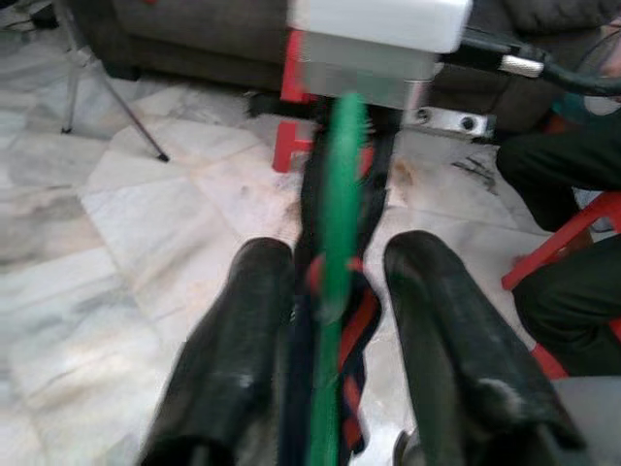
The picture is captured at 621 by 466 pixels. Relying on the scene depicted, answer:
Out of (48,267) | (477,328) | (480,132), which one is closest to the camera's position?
(477,328)

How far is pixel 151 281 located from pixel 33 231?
396 millimetres

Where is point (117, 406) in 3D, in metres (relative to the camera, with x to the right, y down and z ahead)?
(-0.425, 0.375, 0.839)

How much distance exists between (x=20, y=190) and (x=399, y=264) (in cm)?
145.6

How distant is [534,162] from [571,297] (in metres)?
0.37

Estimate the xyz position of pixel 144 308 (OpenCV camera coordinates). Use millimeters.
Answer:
(-431, 191, 985)

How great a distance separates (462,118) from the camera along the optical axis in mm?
154

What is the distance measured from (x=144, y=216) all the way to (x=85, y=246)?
176 mm

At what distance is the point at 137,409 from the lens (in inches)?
33.10

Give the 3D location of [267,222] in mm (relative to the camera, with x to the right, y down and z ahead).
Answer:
(-148, -30, 1214)

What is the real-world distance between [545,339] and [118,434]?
0.84 metres

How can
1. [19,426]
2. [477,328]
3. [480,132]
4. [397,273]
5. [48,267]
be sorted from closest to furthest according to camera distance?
[477,328] < [397,273] < [480,132] < [19,426] < [48,267]

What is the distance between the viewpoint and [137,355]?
91.0 centimetres

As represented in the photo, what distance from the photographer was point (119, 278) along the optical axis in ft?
3.38

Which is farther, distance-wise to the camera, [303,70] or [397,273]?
[303,70]

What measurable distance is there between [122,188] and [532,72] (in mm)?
1292

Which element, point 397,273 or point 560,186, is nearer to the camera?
point 397,273

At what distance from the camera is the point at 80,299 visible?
3.218 ft

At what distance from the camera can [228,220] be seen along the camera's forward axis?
47.18 inches

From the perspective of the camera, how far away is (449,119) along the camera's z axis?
0.506 ft

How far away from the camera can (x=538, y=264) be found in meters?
1.03

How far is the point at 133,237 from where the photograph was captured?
1.12 metres
